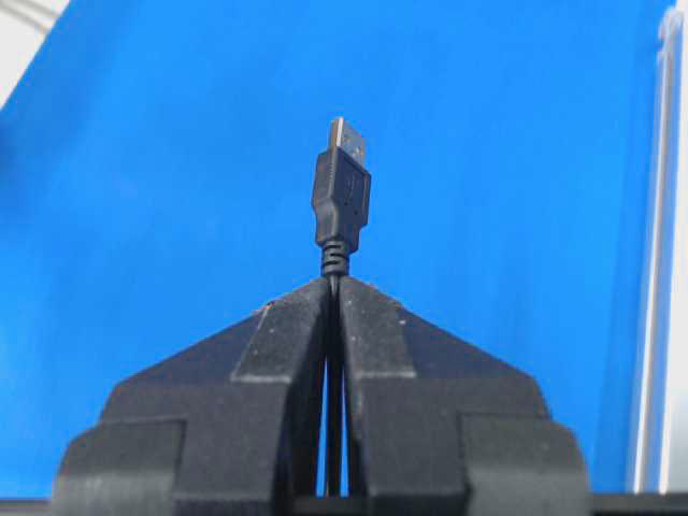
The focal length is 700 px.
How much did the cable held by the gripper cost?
I can't tell the cable's price from the photo.
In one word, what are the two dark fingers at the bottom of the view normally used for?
Gripping
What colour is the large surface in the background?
Bright blue.
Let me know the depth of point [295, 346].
The depth is 3.9 inches.
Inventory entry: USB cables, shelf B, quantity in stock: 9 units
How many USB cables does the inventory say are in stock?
The inventory lists 9 units in stock.
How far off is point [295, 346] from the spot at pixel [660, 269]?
My estimate is 7.6 inches.
